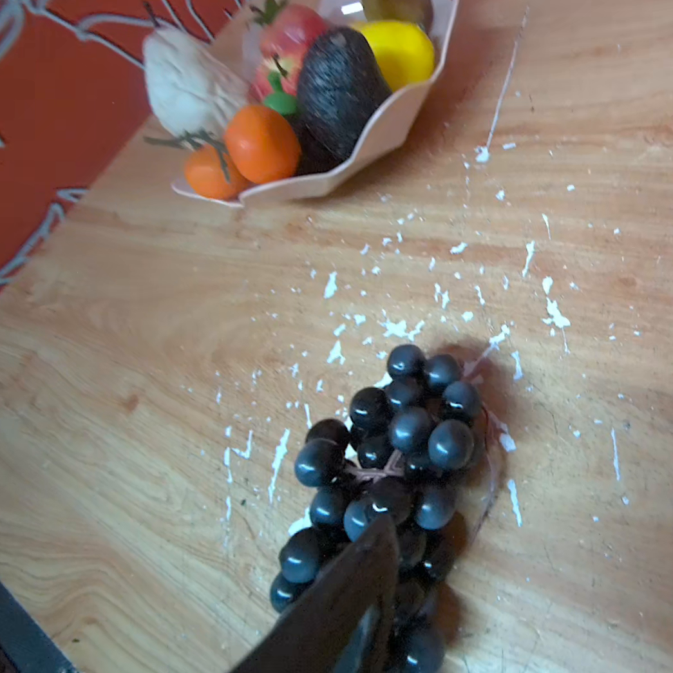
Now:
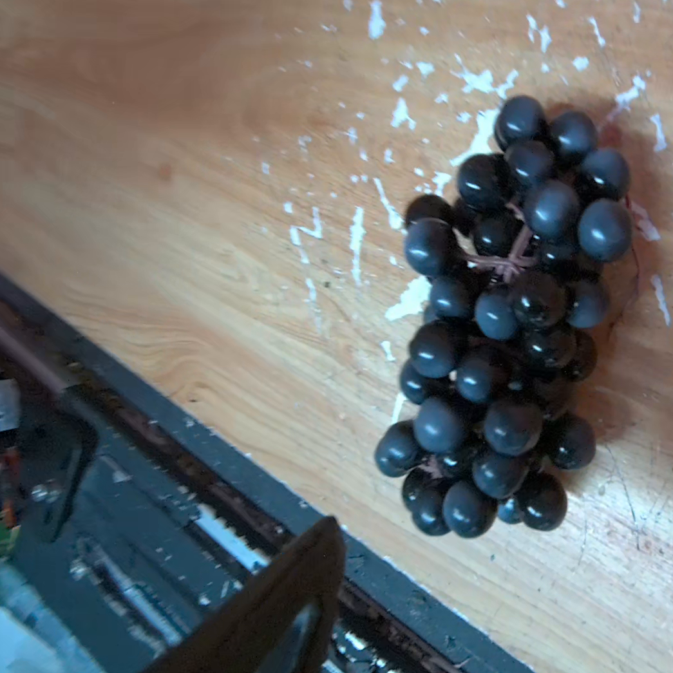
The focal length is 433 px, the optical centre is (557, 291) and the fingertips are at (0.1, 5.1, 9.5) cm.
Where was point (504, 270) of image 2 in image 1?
[377, 480]
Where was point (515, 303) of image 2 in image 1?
[368, 508]
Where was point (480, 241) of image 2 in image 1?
[363, 456]
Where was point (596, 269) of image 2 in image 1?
[445, 476]
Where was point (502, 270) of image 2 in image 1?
[376, 480]
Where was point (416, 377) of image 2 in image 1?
[285, 584]
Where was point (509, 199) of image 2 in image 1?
[390, 421]
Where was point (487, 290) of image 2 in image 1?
[358, 497]
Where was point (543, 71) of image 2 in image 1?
[442, 321]
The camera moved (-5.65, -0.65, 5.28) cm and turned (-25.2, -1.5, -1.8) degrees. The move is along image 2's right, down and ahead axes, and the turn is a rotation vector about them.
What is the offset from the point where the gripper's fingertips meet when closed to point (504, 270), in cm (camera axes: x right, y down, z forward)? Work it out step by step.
Match in image 1: (377, 480)
Lens distortion: small
Without the rotation = (377, 480) rotated by (25.2, 1.5, 1.8) degrees = (402, 273)
Disparity in x = 402 - 504 = -102 px
Pixels from centre = 402 - 557 = -155 px
Depth = (focal length * move right - pixels from centre * move ahead) / disparity = (433 * (-5.65) - (-155) * 5.28) / (-102) = (-2446.45 - (-818.4)) / (-102) = -1628.05 / (-102) = 16.0 cm
Right of the camera = (x - centre x) * depth / focal length = (504 - 557) * 16.0 / 433 = -2.0 cm
Down from the camera = (y - centre y) * depth / focal length = (270 - 291) * 16.0 / 433 = -0.8 cm
Offset = (right, down, depth) - fingertips = (-2.0, -0.8, 16.0) - (0.1, 5.1, 9.5) = (-2.1, -5.9, 6.5) cm
Between the fingers? no
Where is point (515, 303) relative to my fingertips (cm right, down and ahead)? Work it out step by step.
Match in image 1: (368, 508)
Lens distortion: small
Without the rotation = (368, 508) rotated by (25.2, 1.5, 1.8) degrees = (397, 296)
Disparity in x = 397 - 515 = -118 px
Pixels from centre = 397 - 557 = -160 px
Depth = (focal length * move right - pixels from centre * move ahead) / disparity = (433 * (-5.65) - (-160) * 5.28) / (-118) = (-2446.45 - (-844.8)) / (-118) = -1601.65 / (-118) = 13.6 cm
Right of the camera = (x - centre x) * depth / focal length = (515 - 557) * 13.6 / 433 = -1.3 cm
Down from the camera = (y - centre y) * depth / focal length = (303 - 291) * 13.6 / 433 = 0.4 cm
Offset = (right, down, depth) - fingertips = (-1.3, 0.4, 13.6) - (0.1, 5.1, 9.5) = (-1.4, -4.7, 4.1) cm
Between the fingers? no
